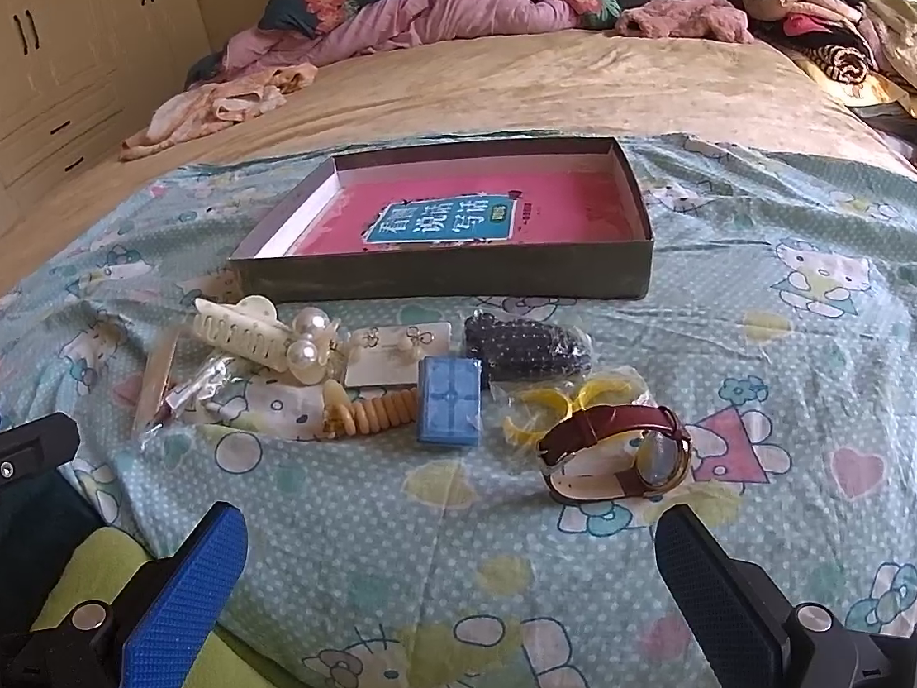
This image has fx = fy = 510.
Question: Before I go further, how long is the blue box at [448, 379] in inches?
Answer: About 2 inches.

Question: is the blue box at [448, 379] thinner than 2 inches across
Write 1 for yes and 0 for no.
Answer: 1

Question: I'd like to know the distance between the blue box at [448, 379] and the brown-strap watch at [663, 454]. [inches]
Answer: About 4 inches.

